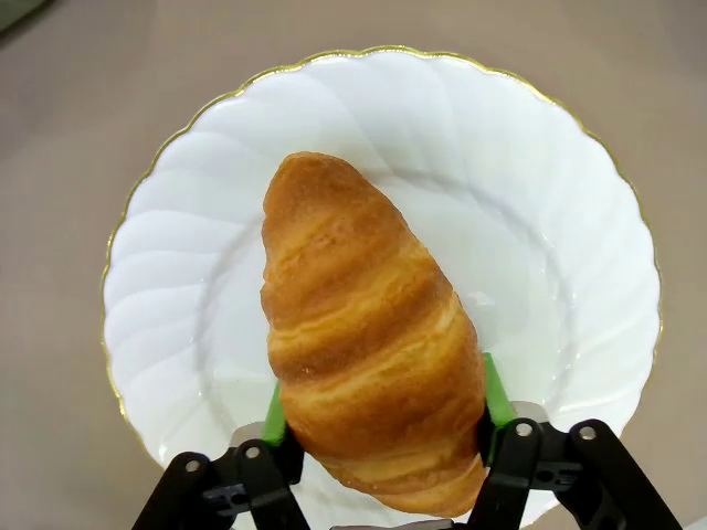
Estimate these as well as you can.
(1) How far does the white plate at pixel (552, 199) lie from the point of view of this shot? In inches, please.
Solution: 5 in
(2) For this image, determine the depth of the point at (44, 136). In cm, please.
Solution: 13 cm
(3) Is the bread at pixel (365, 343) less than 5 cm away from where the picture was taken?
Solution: no
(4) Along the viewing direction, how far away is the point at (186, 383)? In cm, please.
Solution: 14 cm
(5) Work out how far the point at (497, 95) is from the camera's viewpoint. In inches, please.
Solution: 4 in
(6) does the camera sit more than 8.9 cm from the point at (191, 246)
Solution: yes
